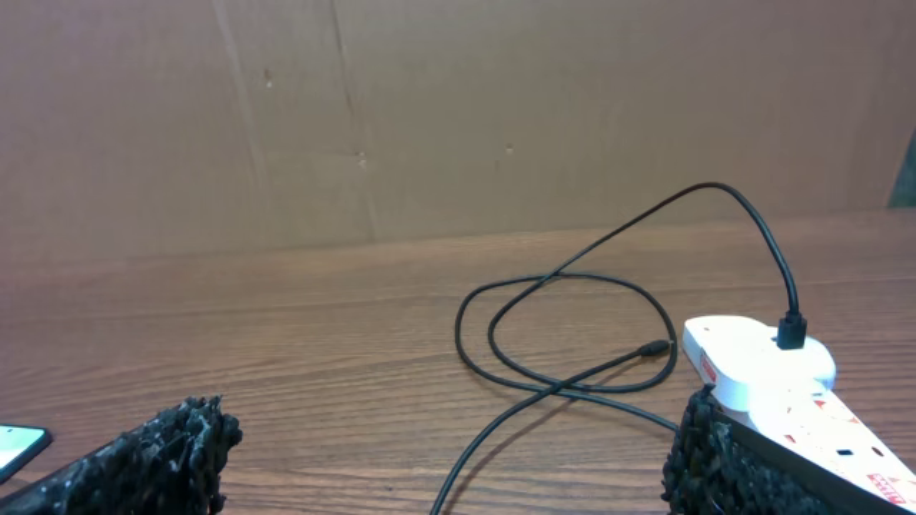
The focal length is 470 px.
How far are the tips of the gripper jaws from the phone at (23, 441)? 0.432 m
